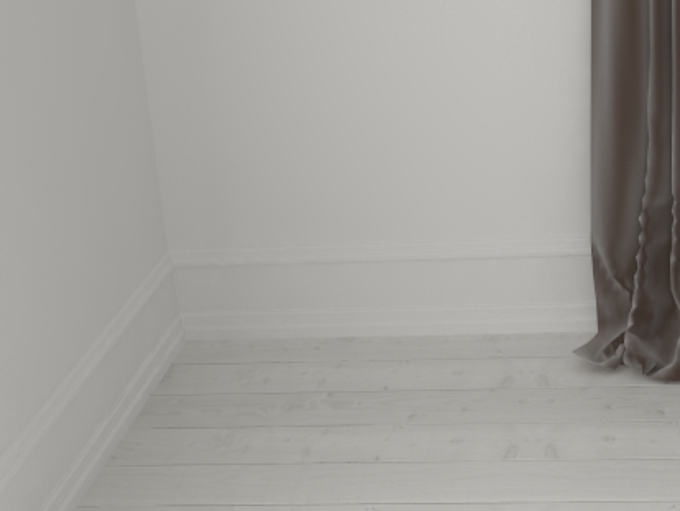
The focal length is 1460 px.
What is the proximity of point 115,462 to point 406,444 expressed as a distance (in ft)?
1.80

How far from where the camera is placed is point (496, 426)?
2807 mm

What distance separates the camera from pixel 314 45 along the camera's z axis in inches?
120

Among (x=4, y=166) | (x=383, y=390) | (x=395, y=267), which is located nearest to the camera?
(x=4, y=166)

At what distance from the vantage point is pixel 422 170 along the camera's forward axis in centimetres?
311

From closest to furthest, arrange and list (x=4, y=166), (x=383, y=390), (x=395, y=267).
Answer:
(x=4, y=166), (x=383, y=390), (x=395, y=267)

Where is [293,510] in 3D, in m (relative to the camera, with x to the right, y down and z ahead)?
(-0.08, 0.44, 2.61)

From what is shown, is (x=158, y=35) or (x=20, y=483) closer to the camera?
(x=20, y=483)

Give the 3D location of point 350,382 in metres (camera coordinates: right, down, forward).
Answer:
(0.02, 0.26, 3.05)

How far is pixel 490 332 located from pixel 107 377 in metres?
0.84

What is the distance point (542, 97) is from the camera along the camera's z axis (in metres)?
3.01

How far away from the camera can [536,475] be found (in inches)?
103

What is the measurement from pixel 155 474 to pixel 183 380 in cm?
39

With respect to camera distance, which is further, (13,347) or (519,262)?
(519,262)

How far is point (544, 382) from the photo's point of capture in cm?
296

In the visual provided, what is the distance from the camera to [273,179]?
318 centimetres

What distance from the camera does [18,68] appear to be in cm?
252

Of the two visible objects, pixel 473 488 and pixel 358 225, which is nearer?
pixel 473 488

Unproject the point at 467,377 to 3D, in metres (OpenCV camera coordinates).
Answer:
(0.26, 0.25, 3.02)

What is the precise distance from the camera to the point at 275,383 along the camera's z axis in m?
3.09

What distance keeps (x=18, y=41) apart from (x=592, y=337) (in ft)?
4.47

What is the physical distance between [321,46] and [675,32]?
75cm

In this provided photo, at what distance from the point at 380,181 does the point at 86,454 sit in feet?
2.77
